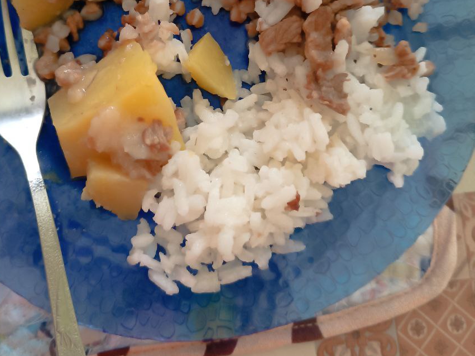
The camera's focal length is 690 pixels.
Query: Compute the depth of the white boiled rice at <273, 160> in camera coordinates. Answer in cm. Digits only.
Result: 27.8
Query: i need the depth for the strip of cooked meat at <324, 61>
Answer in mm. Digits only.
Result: 269
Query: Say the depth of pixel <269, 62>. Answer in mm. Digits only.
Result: 284
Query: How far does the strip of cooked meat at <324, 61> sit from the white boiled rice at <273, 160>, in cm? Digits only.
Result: 4.5
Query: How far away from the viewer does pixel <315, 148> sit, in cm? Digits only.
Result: 26.9
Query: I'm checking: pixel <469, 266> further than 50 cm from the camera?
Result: no
